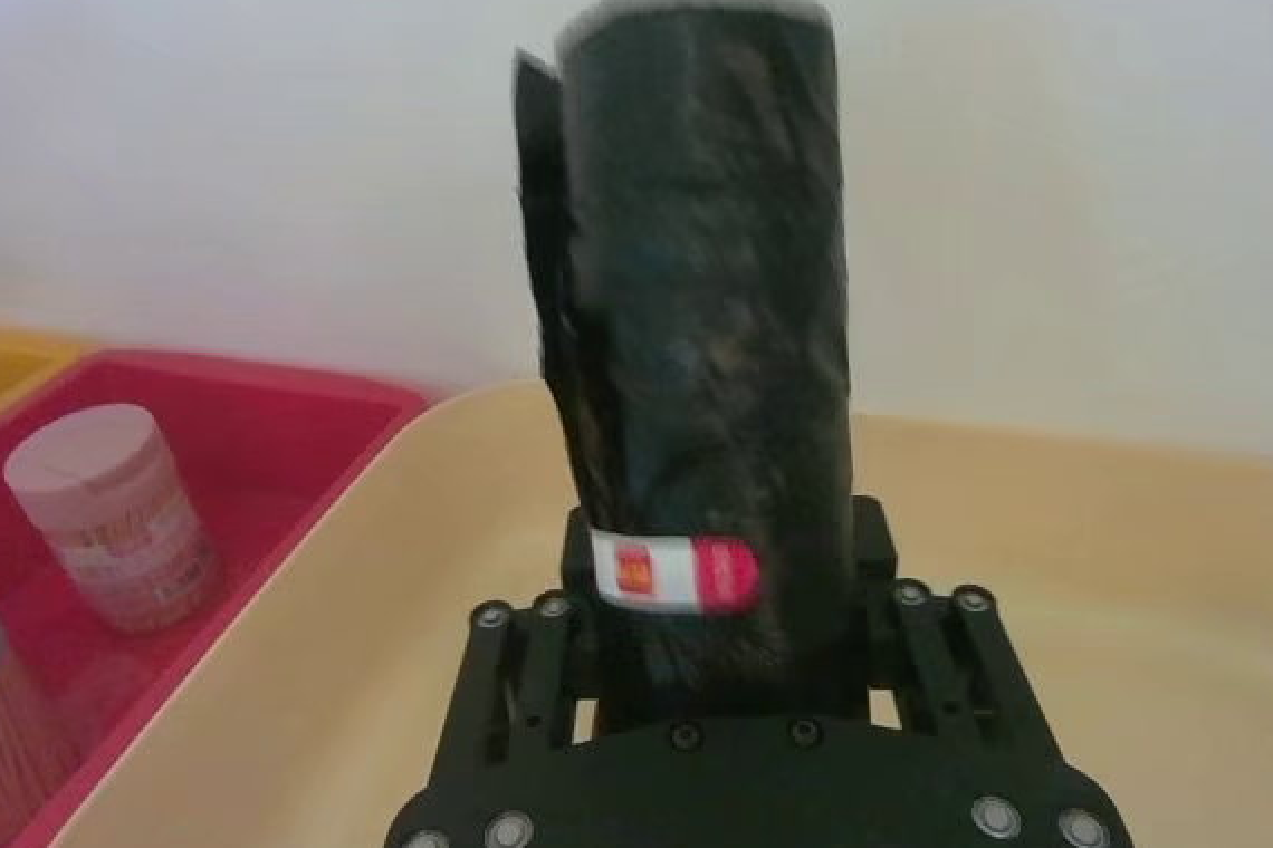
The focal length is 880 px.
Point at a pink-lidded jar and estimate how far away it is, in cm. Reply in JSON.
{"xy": [94, 478], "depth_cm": 30.6}
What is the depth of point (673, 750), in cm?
10.8
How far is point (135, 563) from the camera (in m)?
0.327
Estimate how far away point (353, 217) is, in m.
0.345
